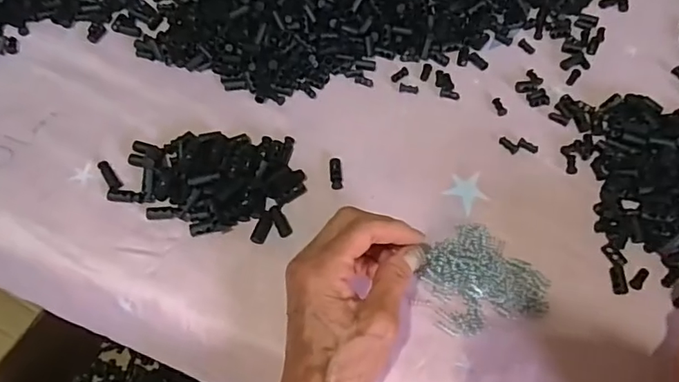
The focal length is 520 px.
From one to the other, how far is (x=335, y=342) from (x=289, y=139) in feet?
0.616

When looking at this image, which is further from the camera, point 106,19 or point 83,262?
point 106,19

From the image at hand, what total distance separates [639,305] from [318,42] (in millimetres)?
328

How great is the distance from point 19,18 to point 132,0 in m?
0.107

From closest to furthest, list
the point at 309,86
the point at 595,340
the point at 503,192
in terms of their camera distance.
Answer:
the point at 595,340 < the point at 503,192 < the point at 309,86

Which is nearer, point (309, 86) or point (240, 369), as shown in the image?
point (240, 369)

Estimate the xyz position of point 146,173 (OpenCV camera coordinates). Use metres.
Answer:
(-0.146, -0.013, 0.393)

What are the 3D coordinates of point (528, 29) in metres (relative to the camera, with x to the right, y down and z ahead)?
(0.183, -0.156, 0.499)

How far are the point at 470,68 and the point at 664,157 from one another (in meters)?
0.171

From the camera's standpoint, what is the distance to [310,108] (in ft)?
1.469

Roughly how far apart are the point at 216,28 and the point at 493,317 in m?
0.330

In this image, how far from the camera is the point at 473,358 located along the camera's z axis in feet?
1.110

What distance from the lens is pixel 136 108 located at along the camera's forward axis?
17.32 inches

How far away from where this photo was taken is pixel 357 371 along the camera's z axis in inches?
11.41

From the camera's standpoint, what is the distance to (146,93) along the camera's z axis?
0.450 m

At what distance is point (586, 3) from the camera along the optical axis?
51.9 cm

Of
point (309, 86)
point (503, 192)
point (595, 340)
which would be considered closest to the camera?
point (595, 340)

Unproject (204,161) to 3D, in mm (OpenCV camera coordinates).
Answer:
(-102, -23, 395)

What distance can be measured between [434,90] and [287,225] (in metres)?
0.183

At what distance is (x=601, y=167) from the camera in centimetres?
41.6

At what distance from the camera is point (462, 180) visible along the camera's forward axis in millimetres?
412

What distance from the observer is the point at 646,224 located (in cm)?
38.5
